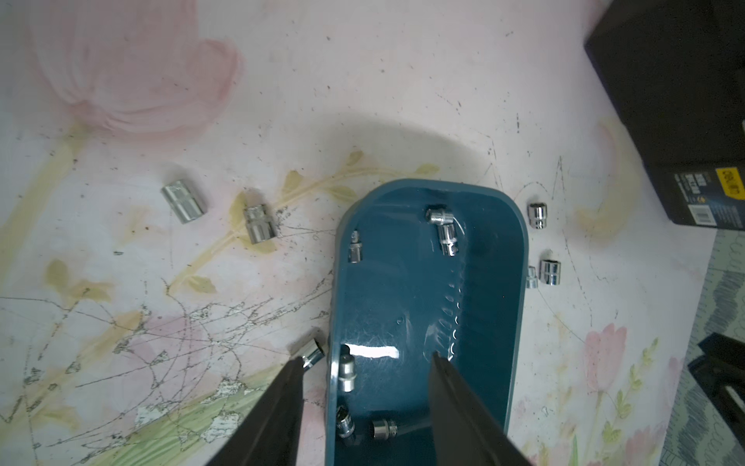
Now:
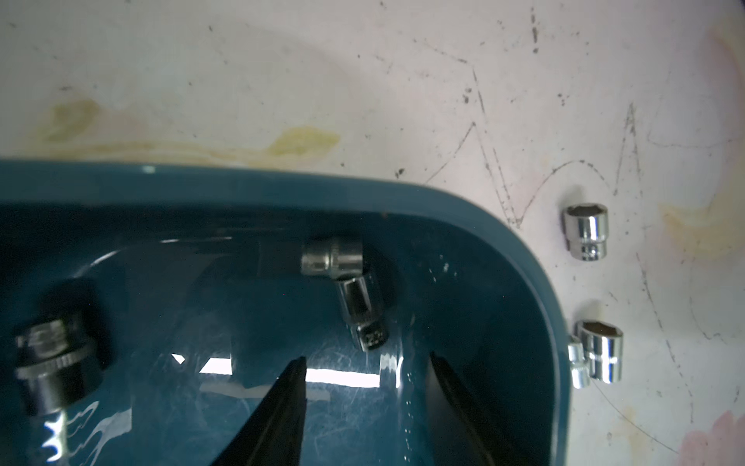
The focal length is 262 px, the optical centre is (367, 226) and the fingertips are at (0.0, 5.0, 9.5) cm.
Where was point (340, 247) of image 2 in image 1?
[445, 210]
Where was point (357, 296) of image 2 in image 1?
[451, 231]
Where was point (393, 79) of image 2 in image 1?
[461, 144]
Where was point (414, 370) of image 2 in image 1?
[465, 271]
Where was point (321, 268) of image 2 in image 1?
[438, 219]
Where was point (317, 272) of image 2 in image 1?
[437, 220]
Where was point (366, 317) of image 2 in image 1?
[454, 240]
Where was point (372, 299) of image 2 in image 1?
[455, 234]
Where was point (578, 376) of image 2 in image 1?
[532, 282]
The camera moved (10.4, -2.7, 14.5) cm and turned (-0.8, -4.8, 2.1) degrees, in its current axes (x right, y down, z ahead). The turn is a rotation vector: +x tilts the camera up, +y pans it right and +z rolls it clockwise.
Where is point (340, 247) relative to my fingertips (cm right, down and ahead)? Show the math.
Same point in image 1: (445, 210)
Lens distortion: small
Corrected for the turn = (445, 210) rotated by (0.8, 4.8, -2.1) degrees = (469, 202)
Parallax in x = 469 - 340 = 129 px
Pixels from centre = 469 - 367 = 102 px
Depth = (focal length · move right - pixels from centre · move ahead) / parallax = (262 · 10.4 - 102 · 14.5) / 129 = (2724.8 - 1479) / 129 = 1245.8 / 129 = 9.7 cm
Right of the camera = (x - centre x) · depth / focal length = (340 - 367) · 9.7 / 262 = -1.0 cm
Down from the camera = (y - centre y) · depth / focal length = (247 - 226) · 9.7 / 262 = 0.8 cm
From the fingertips = (right, down, depth) - fingertips = (-1.0, 0.8, 9.7) - (0.0, 5.0, 9.5) = (-1.0, -4.2, 0.2) cm
Is that point where the fingertips would close? no
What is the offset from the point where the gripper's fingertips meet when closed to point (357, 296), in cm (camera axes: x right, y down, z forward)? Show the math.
Same point in image 1: (451, 231)
Lens distortion: small
Corrected for the turn = (451, 231) rotated by (0.8, 4.8, -2.1) degrees = (476, 224)
Parallax in x = 476 - 357 = 119 px
Pixels from centre = 476 - 367 = 109 px
Depth = (focal length · move right - pixels from centre · move ahead) / parallax = (262 · 10.4 - 109 · 14.5) / 119 = (2724.8 - 1580.5) / 119 = 1144.3 / 119 = 9.6 cm
Right of the camera ≈ -0.4 cm
Down from the camera ≈ 2.4 cm
From the fingertips = (right, down, depth) - fingertips = (-0.4, 2.4, 9.6) - (0.0, 5.0, 9.5) = (-0.4, -2.6, 0.1) cm
Is that point where the fingertips would close? no
